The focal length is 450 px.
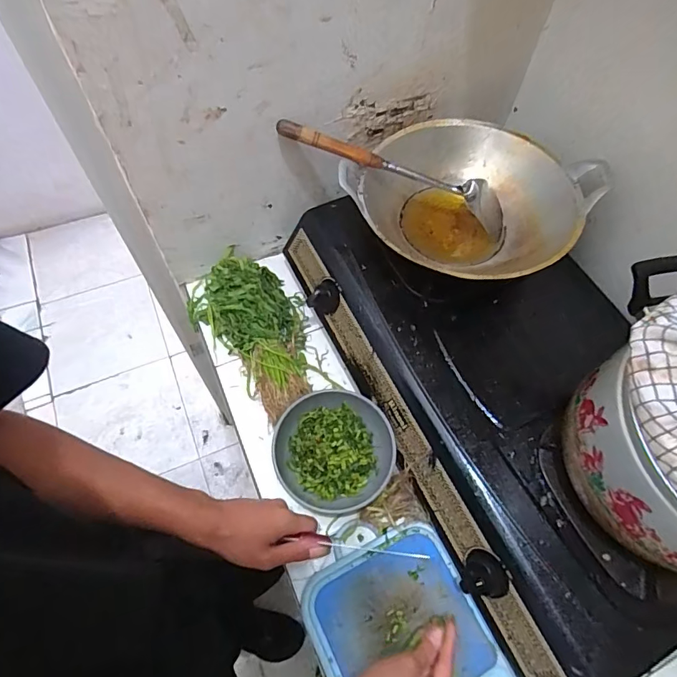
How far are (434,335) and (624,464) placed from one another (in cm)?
27.0

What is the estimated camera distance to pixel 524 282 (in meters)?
0.635

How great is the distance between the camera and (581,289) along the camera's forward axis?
617 mm

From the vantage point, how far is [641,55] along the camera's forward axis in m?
0.594

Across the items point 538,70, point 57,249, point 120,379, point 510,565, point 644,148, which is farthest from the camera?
point 57,249

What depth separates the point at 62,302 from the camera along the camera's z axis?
162.8cm

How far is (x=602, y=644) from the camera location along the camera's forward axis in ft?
1.489

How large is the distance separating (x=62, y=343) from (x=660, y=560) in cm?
167.3

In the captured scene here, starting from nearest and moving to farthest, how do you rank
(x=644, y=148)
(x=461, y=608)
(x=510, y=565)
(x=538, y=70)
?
(x=510, y=565)
(x=461, y=608)
(x=644, y=148)
(x=538, y=70)

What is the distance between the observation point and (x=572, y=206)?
1.934ft

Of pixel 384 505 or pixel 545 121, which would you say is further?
pixel 545 121

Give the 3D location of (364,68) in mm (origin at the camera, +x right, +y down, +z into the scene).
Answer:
(34, -350, 581)

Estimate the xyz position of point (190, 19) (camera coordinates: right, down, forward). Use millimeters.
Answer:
(-147, -316, 444)

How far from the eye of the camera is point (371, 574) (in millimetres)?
561

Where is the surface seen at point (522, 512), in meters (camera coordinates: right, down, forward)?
(0.210, 0.198, 0.513)

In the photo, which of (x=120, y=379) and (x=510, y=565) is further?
(x=120, y=379)

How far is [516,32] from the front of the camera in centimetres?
62.8

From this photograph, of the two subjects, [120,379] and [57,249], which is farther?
[57,249]

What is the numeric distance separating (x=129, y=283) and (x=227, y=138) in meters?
1.233

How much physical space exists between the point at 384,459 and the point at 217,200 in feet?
1.449

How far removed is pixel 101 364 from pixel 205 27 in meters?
1.317

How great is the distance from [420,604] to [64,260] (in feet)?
5.622

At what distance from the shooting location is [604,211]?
2.179 ft
